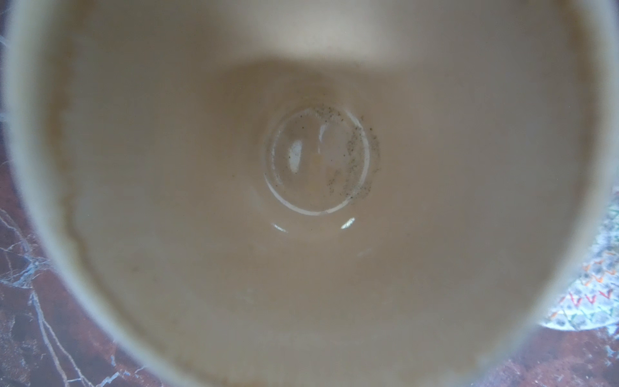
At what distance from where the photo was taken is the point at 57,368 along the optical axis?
0.555ft

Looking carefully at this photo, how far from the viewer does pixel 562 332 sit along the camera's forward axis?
0.12 metres

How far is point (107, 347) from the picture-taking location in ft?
0.53

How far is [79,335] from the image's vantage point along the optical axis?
0.533 feet

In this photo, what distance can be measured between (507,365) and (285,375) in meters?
0.15

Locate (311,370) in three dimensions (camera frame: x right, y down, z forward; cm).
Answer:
(0.1, 4.7, 6.1)

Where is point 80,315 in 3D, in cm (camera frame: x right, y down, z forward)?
(-16.8, 8.4, 16.0)

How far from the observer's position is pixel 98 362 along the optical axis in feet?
0.54

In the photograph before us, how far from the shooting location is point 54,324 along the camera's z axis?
164mm

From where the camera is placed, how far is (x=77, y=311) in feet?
0.52

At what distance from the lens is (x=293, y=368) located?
0.06m

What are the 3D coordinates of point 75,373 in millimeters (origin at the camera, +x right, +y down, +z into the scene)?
(-180, 130, 168)

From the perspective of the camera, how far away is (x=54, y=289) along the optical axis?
15.9cm
